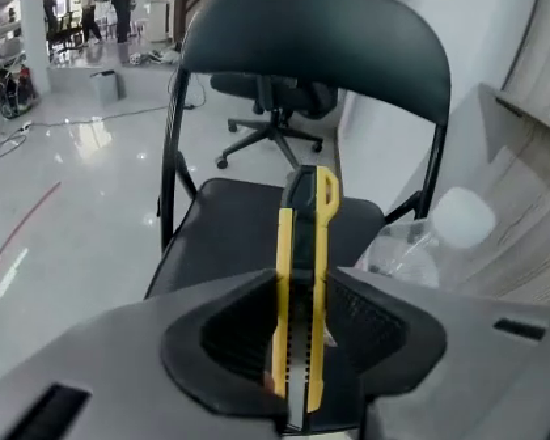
In this picture, how far from the camera is the knife? Roughly is fine.
Somewhere near 12 cm.
The point at (186, 67) further away than the office chair? Reply YES or NO.
NO.
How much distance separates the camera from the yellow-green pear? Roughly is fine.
No yellow-green pear in view, so I can't say.
